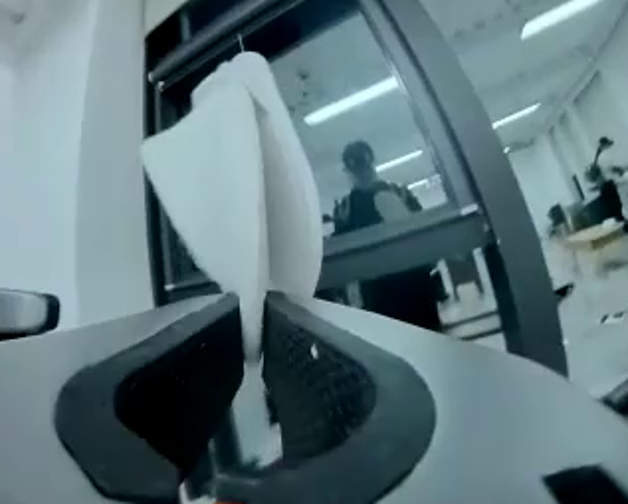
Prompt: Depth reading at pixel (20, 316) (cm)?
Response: Depth: 13.3 cm.

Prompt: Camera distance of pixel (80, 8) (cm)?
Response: About 77.4 cm.

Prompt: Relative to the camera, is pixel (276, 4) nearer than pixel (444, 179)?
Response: no

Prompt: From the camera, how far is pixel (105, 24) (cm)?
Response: About 74.6 cm from the camera.

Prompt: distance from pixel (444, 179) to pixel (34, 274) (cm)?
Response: Just about 120.2 cm.

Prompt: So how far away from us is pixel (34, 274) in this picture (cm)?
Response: About 75.4 cm from the camera.

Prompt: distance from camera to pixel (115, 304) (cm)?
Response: The depth is 75.6 cm.

